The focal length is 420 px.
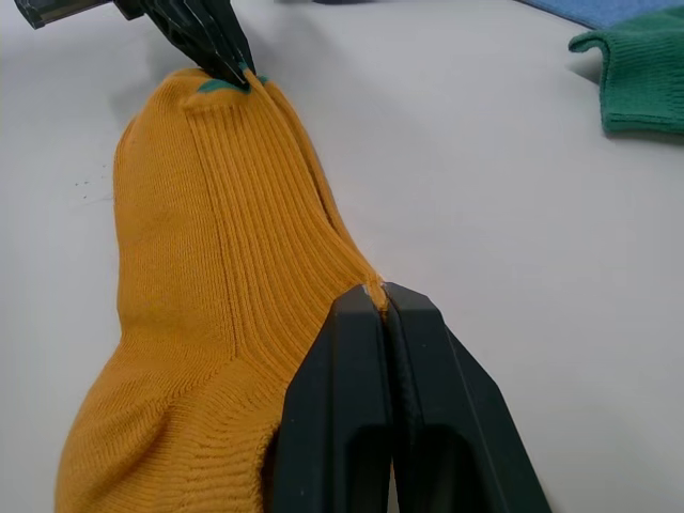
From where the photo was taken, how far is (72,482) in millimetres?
93

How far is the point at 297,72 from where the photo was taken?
0.213 metres

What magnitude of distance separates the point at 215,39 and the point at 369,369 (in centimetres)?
17.5

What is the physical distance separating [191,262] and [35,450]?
68mm

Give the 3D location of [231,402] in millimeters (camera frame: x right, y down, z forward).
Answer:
(-27, 35, 100)

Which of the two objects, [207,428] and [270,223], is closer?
[207,428]

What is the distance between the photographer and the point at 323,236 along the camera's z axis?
136 millimetres

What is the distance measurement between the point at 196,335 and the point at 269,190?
58 millimetres

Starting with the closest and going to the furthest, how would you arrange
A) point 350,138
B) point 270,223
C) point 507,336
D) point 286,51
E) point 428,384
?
point 428,384 < point 507,336 < point 270,223 < point 350,138 < point 286,51

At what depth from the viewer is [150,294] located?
0.133 meters

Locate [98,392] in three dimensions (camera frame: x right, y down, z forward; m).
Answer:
(-0.065, 0.037, 0.110)

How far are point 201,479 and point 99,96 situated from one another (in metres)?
0.229

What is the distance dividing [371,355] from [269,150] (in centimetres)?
11.9

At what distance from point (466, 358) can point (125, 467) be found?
0.080 metres

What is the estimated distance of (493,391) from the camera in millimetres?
64

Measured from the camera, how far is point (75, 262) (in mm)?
159

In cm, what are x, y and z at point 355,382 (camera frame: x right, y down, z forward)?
(0.2, 1.9, 6.3)

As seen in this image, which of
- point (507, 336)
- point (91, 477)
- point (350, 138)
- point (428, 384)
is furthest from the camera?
point (350, 138)

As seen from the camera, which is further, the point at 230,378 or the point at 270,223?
the point at 270,223

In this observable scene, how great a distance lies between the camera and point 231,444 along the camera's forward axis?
80 mm

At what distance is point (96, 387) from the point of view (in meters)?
0.114

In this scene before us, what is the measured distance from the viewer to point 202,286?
0.427 ft
